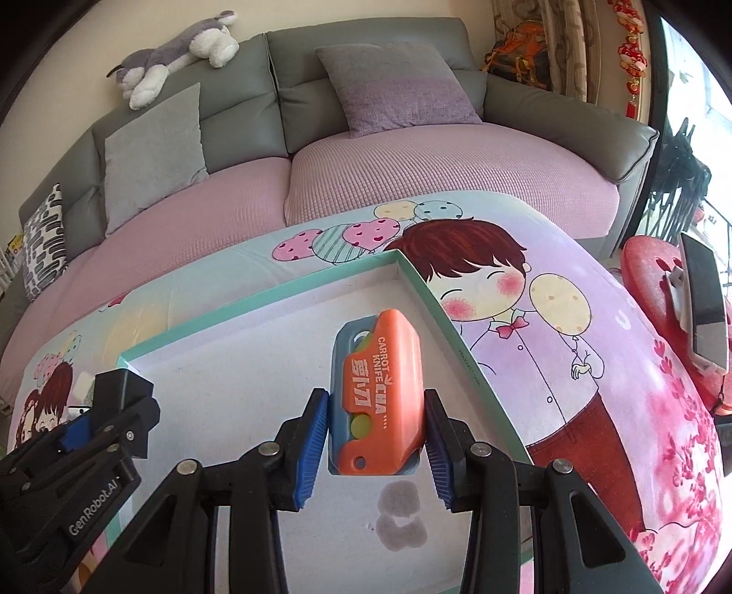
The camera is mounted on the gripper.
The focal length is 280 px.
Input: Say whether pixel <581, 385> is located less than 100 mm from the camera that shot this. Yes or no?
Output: No
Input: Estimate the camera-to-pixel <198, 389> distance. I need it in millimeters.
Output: 197 mm
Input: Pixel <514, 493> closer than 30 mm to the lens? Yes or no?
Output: No
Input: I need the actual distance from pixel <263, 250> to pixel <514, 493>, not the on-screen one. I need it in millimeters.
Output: 330 mm
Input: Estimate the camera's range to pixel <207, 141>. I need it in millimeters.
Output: 619 mm
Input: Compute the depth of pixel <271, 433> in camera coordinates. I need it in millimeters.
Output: 169 mm
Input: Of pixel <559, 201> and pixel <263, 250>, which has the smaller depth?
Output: Pixel <263, 250>
